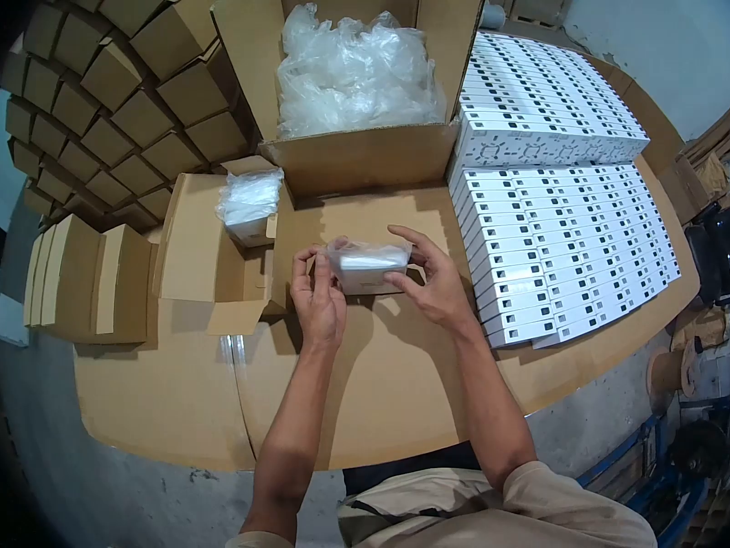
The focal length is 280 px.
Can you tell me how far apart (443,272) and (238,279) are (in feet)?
1.032

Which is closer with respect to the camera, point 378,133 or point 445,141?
point 378,133

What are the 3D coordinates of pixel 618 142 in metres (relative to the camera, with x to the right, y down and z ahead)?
(0.517, -0.263, 0.347)

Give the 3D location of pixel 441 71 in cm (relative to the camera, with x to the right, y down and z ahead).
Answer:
(12.0, -33.6, 36.3)

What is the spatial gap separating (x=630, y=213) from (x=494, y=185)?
0.332 meters

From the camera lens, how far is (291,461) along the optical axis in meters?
0.303

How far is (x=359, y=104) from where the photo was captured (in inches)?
13.46

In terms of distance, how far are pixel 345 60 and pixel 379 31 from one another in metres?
0.082

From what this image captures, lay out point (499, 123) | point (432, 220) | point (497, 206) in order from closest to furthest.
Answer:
point (499, 123)
point (497, 206)
point (432, 220)

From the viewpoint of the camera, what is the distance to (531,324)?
32.5 centimetres

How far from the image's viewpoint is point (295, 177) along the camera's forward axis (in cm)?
42.5

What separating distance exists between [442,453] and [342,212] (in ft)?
1.415

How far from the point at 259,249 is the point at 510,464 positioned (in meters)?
0.505

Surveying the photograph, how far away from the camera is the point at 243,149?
1.310ft

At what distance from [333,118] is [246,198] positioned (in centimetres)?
18.0

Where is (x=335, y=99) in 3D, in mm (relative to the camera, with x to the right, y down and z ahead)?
(-54, -276, 385)

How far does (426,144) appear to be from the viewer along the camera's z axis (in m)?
0.392

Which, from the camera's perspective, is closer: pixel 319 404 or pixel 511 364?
pixel 319 404

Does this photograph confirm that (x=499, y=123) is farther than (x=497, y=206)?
No

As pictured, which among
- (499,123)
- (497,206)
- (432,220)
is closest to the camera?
(499,123)

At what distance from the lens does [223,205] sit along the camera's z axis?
0.369 m

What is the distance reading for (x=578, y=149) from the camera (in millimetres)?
368

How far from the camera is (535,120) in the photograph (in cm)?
33.5
